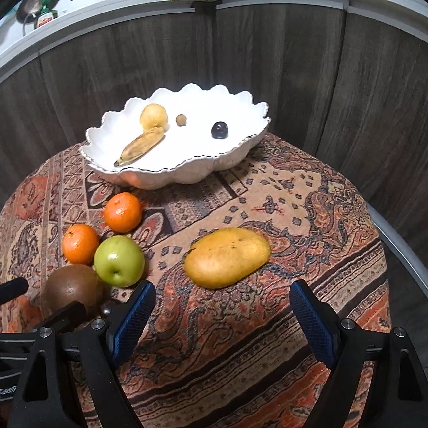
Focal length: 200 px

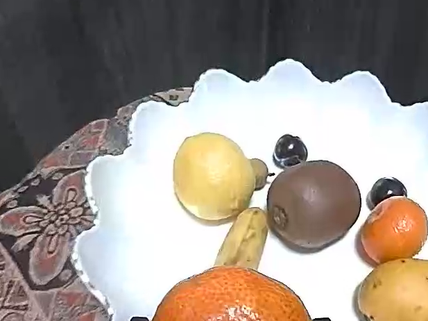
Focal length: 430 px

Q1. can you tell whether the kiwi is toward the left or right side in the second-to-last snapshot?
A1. left

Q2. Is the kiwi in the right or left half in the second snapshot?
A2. right

